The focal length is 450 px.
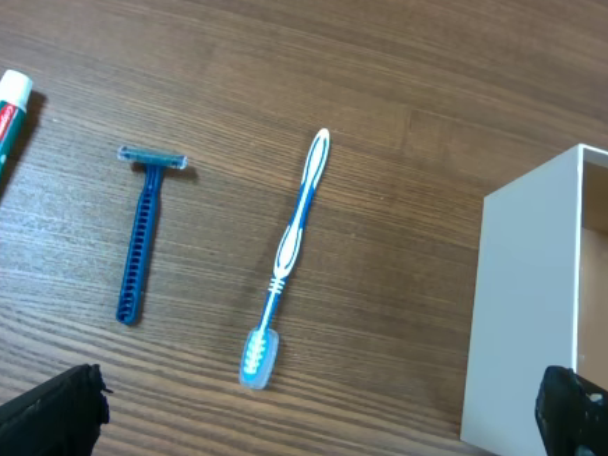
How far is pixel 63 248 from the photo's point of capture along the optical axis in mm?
292

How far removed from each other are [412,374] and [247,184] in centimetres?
17.5

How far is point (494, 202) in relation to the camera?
1.116 feet

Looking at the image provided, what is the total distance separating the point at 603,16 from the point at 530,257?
32.2cm

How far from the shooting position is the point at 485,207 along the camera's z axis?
0.350m

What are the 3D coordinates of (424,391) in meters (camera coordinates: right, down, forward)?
(0.084, 0.113, 0.309)

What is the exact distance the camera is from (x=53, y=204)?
29.8 centimetres

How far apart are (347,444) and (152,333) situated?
144 millimetres

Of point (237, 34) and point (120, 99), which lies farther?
point (237, 34)

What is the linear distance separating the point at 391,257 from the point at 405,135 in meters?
0.100

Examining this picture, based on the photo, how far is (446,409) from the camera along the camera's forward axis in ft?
1.010

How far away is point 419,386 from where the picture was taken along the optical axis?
309 millimetres

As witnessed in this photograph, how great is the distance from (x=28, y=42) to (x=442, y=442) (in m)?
0.398

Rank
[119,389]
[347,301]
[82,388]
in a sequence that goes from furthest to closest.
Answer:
1. [347,301]
2. [119,389]
3. [82,388]

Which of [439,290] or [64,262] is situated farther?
[439,290]

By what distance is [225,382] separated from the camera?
0.288m

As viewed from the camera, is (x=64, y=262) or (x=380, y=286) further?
(x=380, y=286)

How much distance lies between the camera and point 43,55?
0.322 m

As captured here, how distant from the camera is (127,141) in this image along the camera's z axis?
317 millimetres

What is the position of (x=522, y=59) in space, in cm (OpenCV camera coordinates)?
(19.9, -15.3, 40.1)

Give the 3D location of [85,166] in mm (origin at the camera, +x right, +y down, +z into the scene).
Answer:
(-145, -41, 307)

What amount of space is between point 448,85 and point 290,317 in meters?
0.234

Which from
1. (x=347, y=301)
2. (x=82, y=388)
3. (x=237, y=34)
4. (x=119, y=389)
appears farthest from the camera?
(x=237, y=34)
